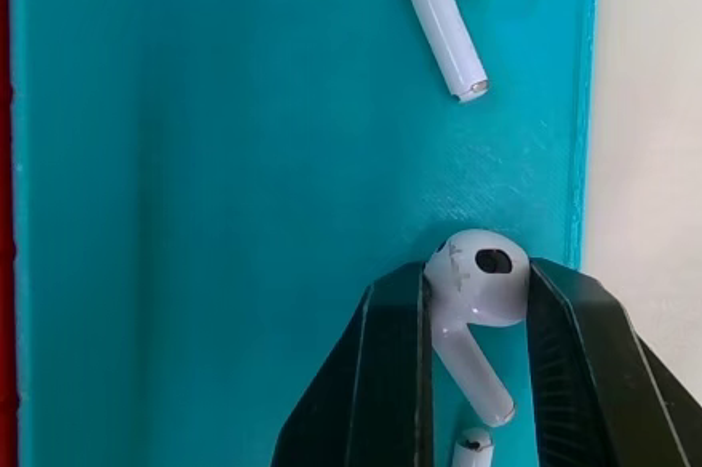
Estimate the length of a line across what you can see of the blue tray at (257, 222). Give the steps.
Actual size: about 8.8 cm
Endpoints: (18, 222), (581, 222)
Size in pixels = 581 - 18 = 563 px
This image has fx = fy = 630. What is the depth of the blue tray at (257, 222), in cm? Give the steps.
Distance = focal length * actual size / size in pixels = 630 * 8.8 / 563 = 9.8 cm
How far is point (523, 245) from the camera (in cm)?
11.6
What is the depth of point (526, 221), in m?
0.116
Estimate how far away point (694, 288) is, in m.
0.128
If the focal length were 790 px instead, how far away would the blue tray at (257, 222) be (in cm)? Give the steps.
Distance = focal length * actual size / size in pixels = 790 * 8.8 / 563 = 12.3 cm
